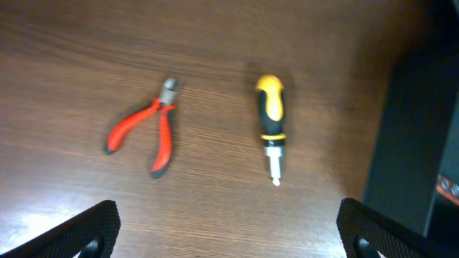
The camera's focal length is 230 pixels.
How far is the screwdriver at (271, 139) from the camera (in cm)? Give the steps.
True size: about 12.1 cm
Edge pixels: (269, 75), (274, 184)
Size in the image = sqrt((274 - 269)^2 + (184 - 75)^2) = 109 px
Distance from the camera = focal length * true size / size in the image = 230 * 12.1 / 109 = 25.5 cm
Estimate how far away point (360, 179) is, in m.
0.27
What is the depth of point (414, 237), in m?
0.06
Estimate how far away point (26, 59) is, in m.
0.26
